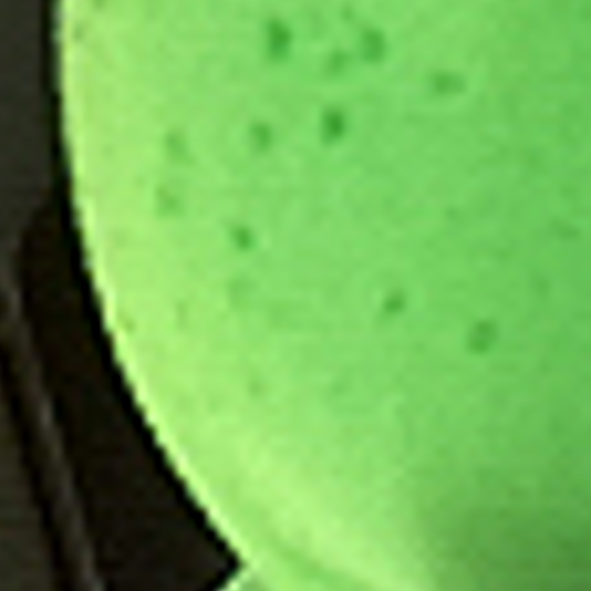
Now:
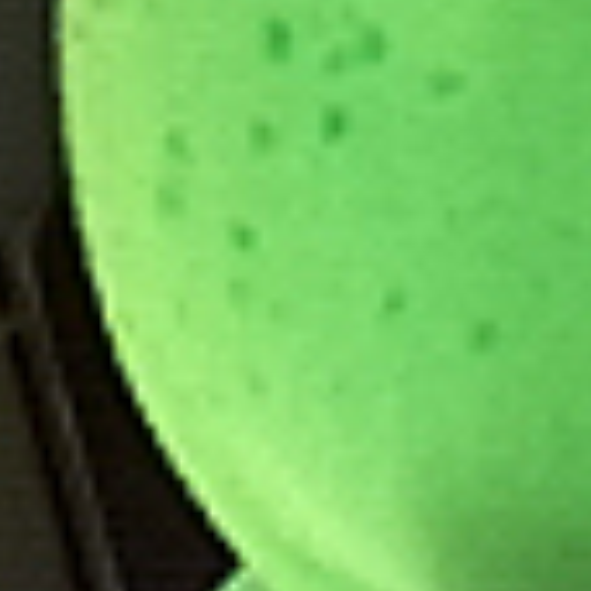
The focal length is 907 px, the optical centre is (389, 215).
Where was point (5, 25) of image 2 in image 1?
out of view
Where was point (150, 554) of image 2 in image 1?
[127, 555]
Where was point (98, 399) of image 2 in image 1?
[77, 404]
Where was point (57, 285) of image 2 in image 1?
[35, 293]
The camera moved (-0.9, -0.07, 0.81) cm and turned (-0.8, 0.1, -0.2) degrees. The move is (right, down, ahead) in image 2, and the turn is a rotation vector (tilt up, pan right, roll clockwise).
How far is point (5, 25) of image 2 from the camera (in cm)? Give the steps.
In image 1: out of view, so can't triangulate
Depth ~ 33.5 cm
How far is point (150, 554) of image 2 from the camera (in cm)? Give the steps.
In image 1: (127, 555)
Lens distortion: small
Without the rotation = (127, 555) rotated by (0.8, -0.1, 0.2) degrees = (125, 540)
Shift in x = 125 - 150 = -25 px
Pixels from centre = 125 - 389 = -264 px
Depth = (focal length * move right - pixels from centre * move ahead) / shift = (907 * (-0.9) - (-264) * 0.81) / (-25) = (-816.3 - (-213.84)) / (-25) = -602.46 / (-25) = 24.1 cm
